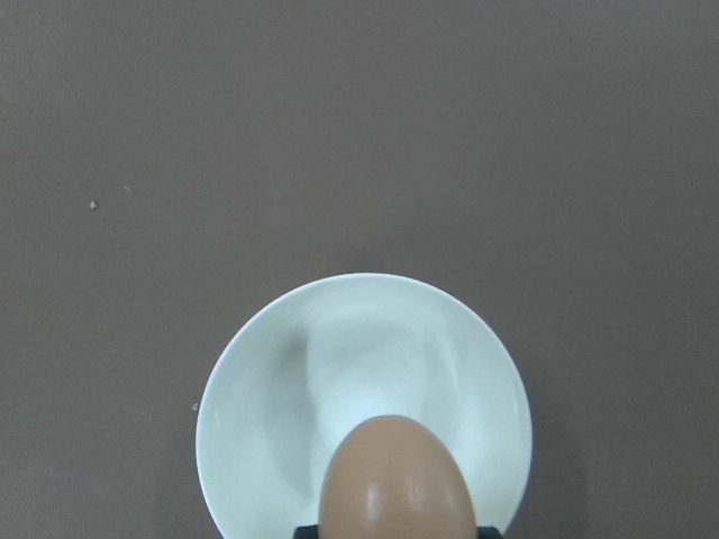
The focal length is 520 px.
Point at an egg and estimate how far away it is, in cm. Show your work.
Position in the image: (393, 485)
Edge pixels: (325, 477), (462, 477)
Size in pixels = 462 − 325 = 137 px
Physical size ≈ 4.1 cm
Distance from the camera = focal length × physical size / size in pixels = 520 × 4.1 / 137 = 15.6 cm
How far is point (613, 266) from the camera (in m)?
0.24
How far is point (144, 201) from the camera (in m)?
0.24
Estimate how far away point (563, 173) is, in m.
0.24
